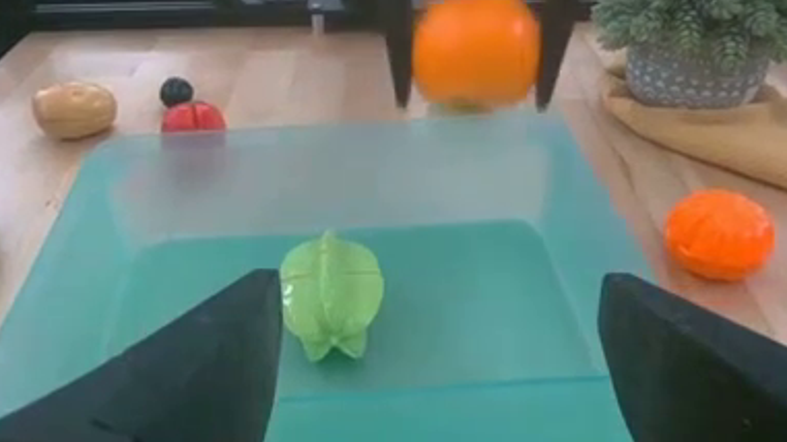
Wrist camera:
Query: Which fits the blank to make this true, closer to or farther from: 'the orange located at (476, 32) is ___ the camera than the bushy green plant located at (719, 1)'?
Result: closer to
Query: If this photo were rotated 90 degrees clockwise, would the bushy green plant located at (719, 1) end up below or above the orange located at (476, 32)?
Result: below
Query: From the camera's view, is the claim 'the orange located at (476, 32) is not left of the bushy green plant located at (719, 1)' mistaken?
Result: yes
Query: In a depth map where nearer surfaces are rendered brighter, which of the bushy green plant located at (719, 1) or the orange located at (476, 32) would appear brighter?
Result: the orange
